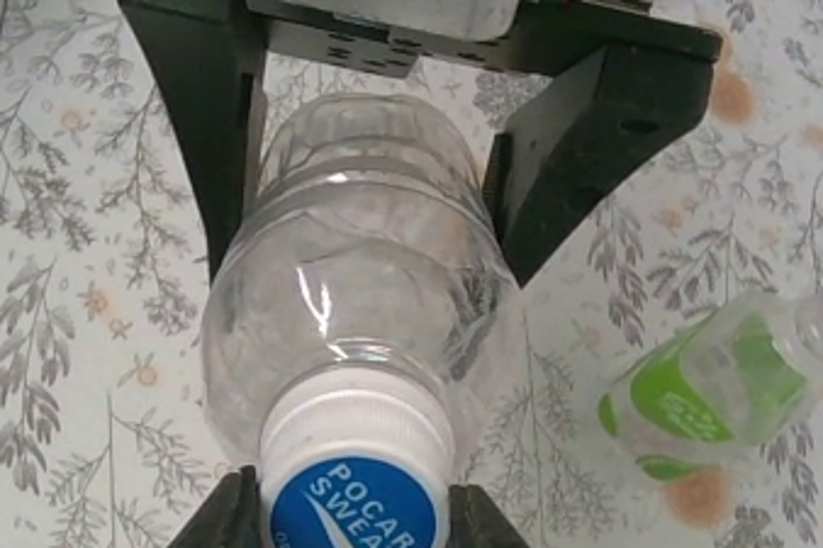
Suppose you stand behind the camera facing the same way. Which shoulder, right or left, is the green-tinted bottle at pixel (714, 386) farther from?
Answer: Left
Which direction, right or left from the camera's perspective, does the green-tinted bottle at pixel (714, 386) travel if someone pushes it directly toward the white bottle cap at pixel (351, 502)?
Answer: Left
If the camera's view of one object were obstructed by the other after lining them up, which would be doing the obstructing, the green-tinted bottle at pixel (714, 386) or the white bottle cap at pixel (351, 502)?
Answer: The white bottle cap
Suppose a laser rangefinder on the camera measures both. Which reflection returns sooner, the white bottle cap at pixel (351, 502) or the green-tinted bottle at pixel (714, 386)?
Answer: The white bottle cap
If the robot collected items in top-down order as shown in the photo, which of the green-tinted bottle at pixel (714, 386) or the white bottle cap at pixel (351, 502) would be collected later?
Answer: The white bottle cap
